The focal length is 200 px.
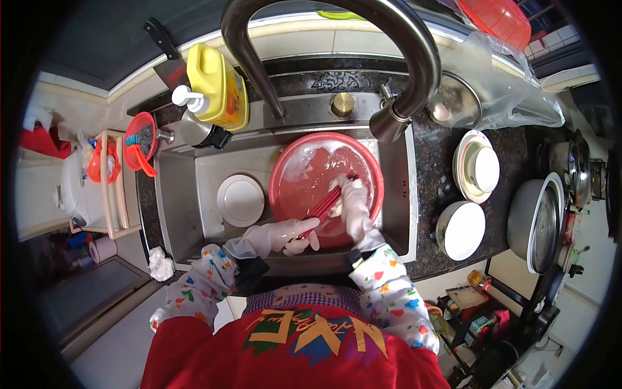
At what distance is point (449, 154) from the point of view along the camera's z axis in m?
0.457

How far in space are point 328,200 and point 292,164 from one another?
17.8 centimetres

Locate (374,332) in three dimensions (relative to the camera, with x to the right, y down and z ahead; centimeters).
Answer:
(7.5, 18.8, 21.4)

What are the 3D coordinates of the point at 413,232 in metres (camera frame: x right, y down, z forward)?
(0.248, 0.102, 0.477)

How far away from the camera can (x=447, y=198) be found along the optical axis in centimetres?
45.4

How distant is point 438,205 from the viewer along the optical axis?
0.461 m

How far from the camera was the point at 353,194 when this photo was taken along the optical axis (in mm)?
441

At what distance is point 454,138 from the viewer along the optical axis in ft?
1.487

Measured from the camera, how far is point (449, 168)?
458 mm

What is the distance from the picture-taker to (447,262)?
48.4 centimetres

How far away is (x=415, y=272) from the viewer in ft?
1.585

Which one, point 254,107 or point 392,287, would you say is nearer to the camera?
point 392,287

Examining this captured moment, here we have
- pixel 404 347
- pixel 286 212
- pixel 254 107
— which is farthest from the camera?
pixel 286 212

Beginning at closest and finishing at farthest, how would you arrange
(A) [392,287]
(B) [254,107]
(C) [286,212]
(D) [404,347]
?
1. (D) [404,347]
2. (A) [392,287]
3. (B) [254,107]
4. (C) [286,212]

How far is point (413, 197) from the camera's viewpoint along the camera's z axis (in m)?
0.468

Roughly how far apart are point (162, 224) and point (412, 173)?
2.429 ft

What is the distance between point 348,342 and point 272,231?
0.906ft

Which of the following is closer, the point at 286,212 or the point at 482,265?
the point at 286,212

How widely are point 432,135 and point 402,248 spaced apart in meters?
0.321

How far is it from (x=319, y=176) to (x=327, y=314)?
0.391m

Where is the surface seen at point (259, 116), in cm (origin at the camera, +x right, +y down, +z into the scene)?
(-14.7, -18.9, 44.5)

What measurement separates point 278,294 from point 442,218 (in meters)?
0.425
